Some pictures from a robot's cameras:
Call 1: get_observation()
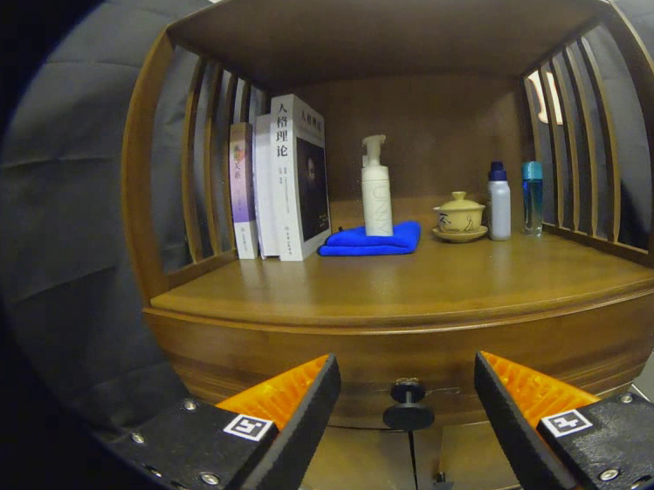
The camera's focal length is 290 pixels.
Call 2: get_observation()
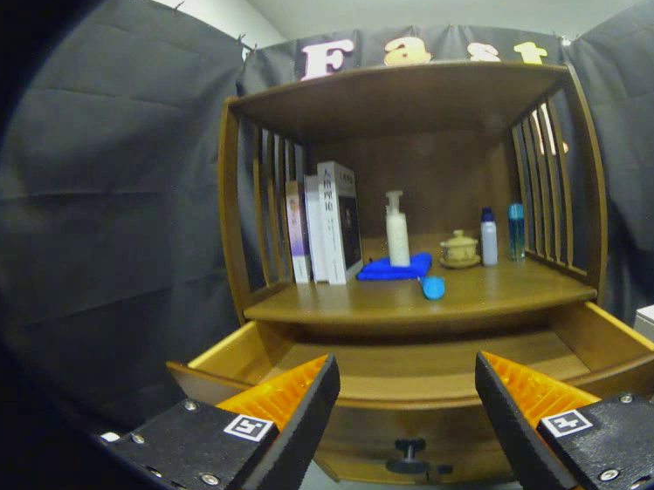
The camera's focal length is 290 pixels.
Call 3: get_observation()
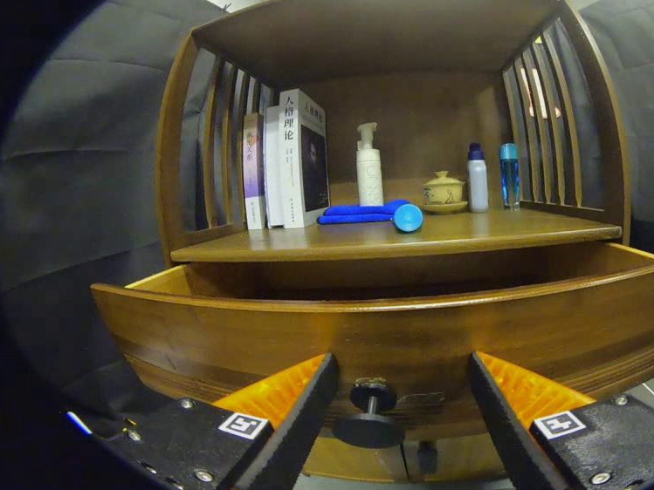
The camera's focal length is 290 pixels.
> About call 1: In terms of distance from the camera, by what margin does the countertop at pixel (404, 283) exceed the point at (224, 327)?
It's 3.4 centimeters deeper.
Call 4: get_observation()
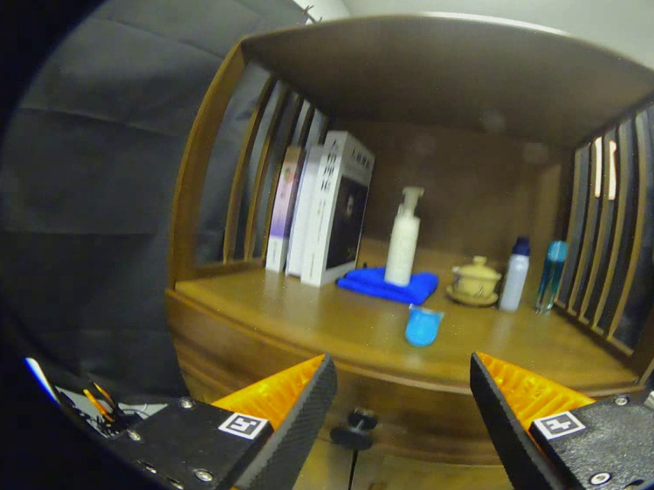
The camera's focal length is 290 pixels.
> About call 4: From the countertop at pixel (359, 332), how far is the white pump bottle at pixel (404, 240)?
Around 21.6 centimeters.
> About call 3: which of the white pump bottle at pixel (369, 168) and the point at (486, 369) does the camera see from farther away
The more distant is the white pump bottle at pixel (369, 168).
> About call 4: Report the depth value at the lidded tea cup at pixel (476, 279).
Somewhere near 38.1 centimeters.
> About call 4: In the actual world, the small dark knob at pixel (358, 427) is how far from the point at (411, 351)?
~10.1 centimeters
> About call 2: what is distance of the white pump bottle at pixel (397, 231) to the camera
The depth is 57.4 centimeters.
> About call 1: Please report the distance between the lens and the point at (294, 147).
Roughly 37.5 centimeters from the viewpoint.
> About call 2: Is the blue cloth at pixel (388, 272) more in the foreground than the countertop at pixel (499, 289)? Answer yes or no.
no
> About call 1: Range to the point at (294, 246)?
About 40.3 centimeters.
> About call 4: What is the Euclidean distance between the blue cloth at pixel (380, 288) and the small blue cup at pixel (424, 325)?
15.5 centimeters
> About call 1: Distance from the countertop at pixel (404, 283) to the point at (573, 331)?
My estimate is 16.3 centimeters.
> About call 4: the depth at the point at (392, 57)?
I'd say 27.9 centimeters.
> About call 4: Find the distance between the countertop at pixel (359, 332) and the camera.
28.1 centimeters, roughly.
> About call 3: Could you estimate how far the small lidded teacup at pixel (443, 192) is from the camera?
The small lidded teacup at pixel (443, 192) sits about 43.9 centimeters away.
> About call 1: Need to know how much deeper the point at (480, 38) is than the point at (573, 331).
Estimated 11.3 centimeters.
